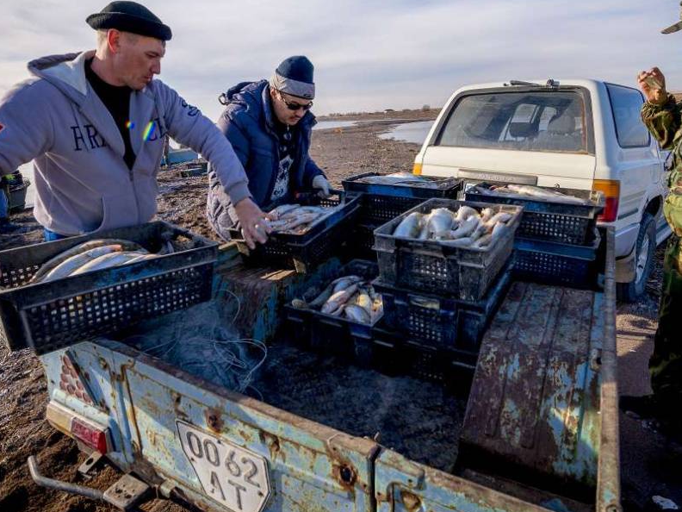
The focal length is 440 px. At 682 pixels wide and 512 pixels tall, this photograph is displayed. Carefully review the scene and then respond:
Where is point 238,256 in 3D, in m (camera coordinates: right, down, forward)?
(-0.68, -0.01, 3.09)

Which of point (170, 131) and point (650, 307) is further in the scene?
point (650, 307)

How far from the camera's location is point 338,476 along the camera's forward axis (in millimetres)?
1391

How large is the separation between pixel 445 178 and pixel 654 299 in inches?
122

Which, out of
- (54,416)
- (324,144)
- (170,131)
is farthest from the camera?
(324,144)

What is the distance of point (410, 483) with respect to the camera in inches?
48.5

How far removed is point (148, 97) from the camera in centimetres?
243

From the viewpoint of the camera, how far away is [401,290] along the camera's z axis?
2309mm

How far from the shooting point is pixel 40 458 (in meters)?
3.02

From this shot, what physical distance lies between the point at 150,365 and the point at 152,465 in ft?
1.78

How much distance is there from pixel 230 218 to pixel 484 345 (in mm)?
2017

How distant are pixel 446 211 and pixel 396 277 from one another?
683mm

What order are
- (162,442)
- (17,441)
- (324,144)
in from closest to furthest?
1. (162,442)
2. (17,441)
3. (324,144)

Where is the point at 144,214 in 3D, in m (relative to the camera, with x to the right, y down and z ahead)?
(-1.12, -0.25, 2.63)

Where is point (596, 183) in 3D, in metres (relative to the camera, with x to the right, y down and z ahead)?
(2.22, -0.64, 3.65)

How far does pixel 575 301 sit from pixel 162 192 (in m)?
11.6

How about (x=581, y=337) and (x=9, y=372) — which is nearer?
(x=581, y=337)

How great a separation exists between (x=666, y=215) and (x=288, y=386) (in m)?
2.58

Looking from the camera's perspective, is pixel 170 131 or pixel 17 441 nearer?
pixel 170 131

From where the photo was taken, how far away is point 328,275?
131 inches

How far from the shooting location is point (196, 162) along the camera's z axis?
1539cm

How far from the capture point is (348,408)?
2.26 m

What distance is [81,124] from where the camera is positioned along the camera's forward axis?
7.29 ft
